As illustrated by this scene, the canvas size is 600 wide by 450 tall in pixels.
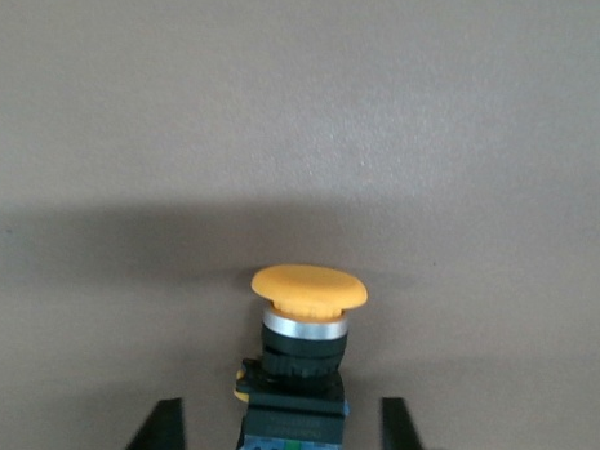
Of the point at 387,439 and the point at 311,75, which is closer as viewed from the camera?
the point at 387,439

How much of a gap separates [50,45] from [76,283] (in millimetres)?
83

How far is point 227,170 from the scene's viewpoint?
179 mm

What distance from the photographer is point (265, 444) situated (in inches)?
6.50

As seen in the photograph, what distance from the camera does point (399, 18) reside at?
0.177 m

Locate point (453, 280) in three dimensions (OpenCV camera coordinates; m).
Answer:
(0.058, 0.021, 0.185)

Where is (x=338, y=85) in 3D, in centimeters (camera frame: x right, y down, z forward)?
(1.4, -4.9, 17.8)

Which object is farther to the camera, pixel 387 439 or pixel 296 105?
pixel 296 105

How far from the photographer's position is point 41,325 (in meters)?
0.181

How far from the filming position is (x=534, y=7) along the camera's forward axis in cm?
17.8

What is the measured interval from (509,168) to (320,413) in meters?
0.111

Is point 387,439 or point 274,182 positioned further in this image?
point 274,182

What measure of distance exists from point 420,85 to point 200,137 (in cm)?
8.0

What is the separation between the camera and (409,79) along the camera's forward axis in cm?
17.9

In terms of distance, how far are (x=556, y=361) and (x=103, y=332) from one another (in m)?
0.172

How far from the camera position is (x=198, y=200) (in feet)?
0.590

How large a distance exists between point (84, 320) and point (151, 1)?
0.377 ft

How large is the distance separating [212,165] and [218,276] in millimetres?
40

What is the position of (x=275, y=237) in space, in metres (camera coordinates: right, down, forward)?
(-0.009, 0.005, 0.182)

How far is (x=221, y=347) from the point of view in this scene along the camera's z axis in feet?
0.604

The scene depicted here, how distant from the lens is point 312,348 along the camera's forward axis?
0.168 m
